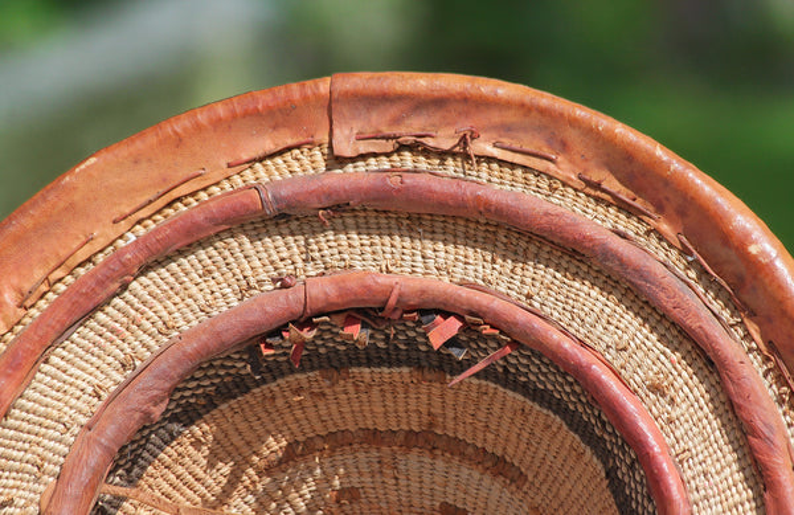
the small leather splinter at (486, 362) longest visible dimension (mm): 27
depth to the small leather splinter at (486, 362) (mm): 412
